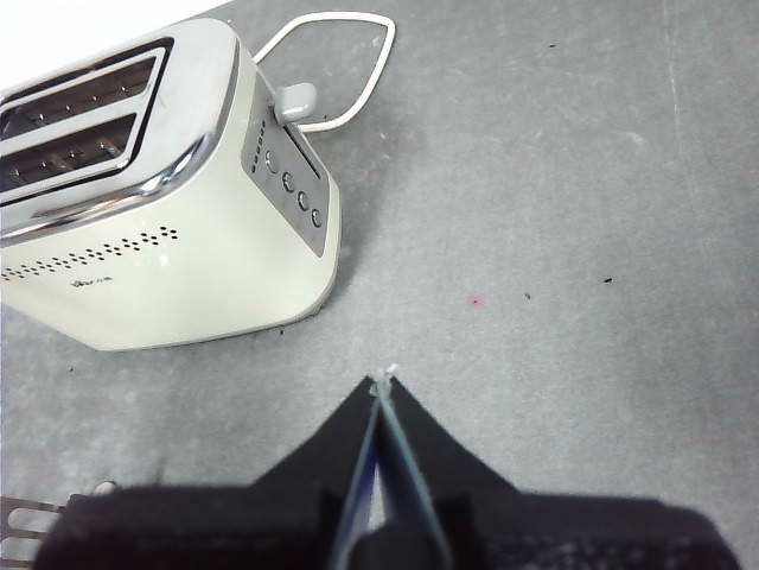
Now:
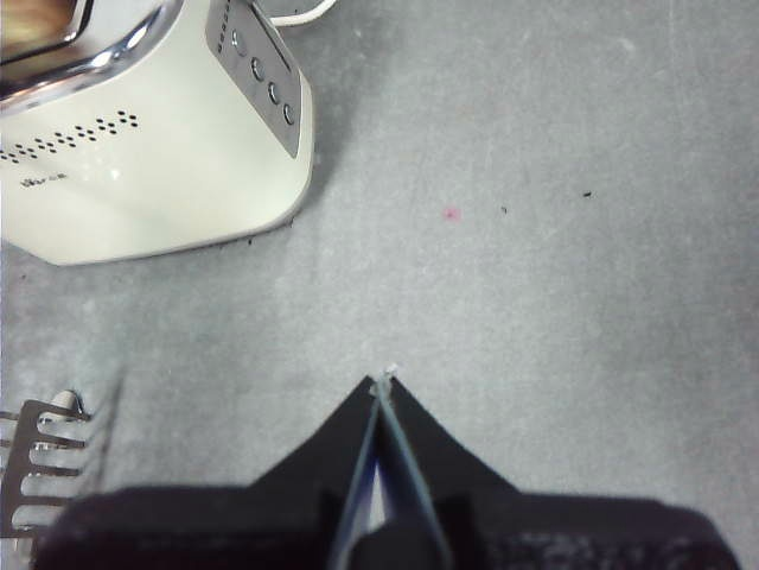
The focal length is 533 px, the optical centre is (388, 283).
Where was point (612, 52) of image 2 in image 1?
[622, 146]
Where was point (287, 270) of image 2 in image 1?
[319, 358]
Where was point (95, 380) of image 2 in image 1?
[135, 471]
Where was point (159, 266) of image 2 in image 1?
[198, 357]
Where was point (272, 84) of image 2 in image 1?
[301, 193]
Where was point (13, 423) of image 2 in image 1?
[54, 515]
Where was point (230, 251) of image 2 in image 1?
[263, 341]
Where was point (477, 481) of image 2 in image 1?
on the gripper
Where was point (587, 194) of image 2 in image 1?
[608, 279]
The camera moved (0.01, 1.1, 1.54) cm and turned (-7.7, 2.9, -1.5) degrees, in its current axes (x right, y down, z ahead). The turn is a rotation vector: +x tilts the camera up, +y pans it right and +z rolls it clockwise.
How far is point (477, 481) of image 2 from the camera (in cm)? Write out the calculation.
In image 1: it moves with the camera, so can't triangulate
Depth ≈ 8.3 cm
